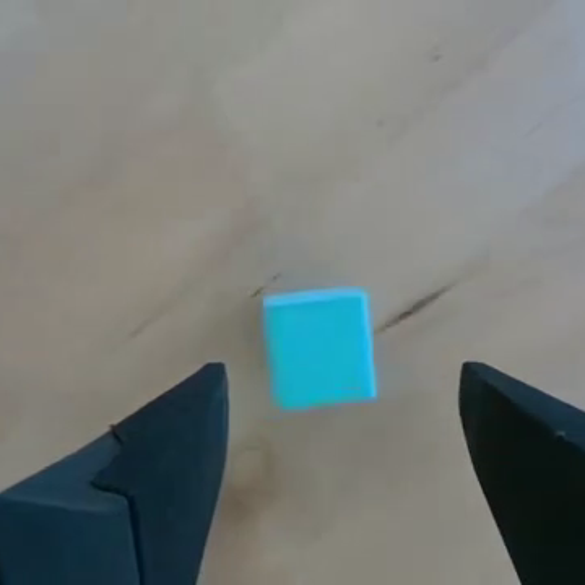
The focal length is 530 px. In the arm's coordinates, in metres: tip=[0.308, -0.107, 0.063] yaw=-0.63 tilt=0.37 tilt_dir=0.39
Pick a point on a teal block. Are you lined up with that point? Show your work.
Teal block: at (317, 319)
Spot straight below the gripper: (294, 360)
Gap right in the picture ~ 0.006 m
Gap up in the picture ~ 0.012 m
Picture right, in the arm's axes = (cos(yaw), sin(yaw)) = (cos(-0.63), sin(-0.63)) = (0.808, -0.589)
Picture up, in the arm's axes = (-sin(yaw), cos(yaw)) = (0.589, 0.808)
Move = gap right * picture right + gap up * picture up = 0.006 * (0.808, -0.589) + 0.012 * (0.589, 0.808) = (0.012, 0.006) m
Goal = tip + move = (0.308, -0.107) + (0.012, 0.006) = (0.320, -0.101) m
Length of the move = sqrt(0.012**2 + 0.006**2) = 0.013 m
Lined up (within 0.02 m)? 0.013 < 0.02, so yes
